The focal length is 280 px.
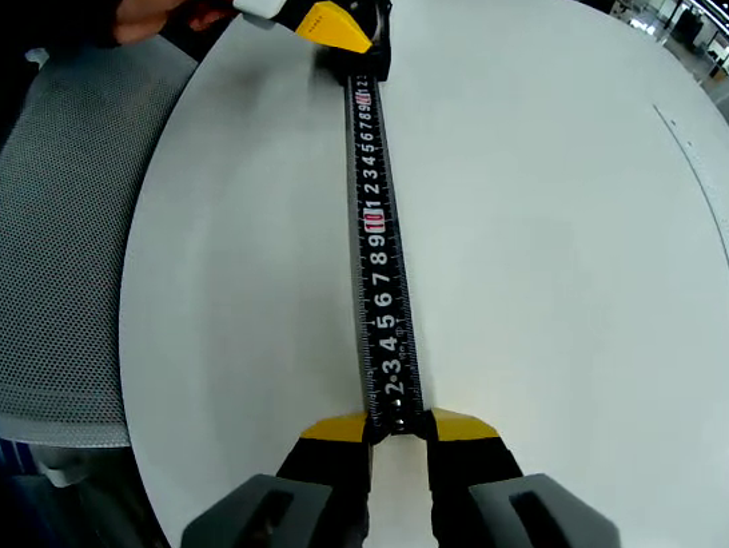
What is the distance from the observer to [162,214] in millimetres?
178

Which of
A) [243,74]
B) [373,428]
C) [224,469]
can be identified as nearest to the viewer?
[373,428]

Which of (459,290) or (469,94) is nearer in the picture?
(459,290)

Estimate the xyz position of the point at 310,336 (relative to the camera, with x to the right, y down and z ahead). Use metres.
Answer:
(-0.028, 0.031, 0.140)

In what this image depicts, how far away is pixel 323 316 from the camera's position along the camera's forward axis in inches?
5.60

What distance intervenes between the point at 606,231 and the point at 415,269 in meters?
0.14

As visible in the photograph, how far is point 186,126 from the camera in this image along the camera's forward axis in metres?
0.21

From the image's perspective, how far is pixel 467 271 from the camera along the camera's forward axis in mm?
139

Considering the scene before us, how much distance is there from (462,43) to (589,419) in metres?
0.33

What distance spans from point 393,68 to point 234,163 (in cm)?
14.7

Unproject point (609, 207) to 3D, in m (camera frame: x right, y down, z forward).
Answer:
(0.168, -0.048, 0.139)

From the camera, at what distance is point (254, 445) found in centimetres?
12.7

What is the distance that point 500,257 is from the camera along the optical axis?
13.9cm

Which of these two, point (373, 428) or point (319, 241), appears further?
point (319, 241)

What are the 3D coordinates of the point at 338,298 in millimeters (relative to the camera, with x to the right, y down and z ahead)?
(-13, 13, 144)

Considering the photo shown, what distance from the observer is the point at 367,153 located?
14.4 cm

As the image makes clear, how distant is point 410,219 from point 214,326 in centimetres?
12.8

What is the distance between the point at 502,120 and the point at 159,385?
29.9 centimetres

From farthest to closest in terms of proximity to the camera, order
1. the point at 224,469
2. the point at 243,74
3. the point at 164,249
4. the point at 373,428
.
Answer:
the point at 243,74
the point at 164,249
the point at 224,469
the point at 373,428

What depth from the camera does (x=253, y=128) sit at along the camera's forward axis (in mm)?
187

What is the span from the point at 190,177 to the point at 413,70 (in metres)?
0.20

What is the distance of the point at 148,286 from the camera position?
0.533ft

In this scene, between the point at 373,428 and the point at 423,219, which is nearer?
the point at 373,428
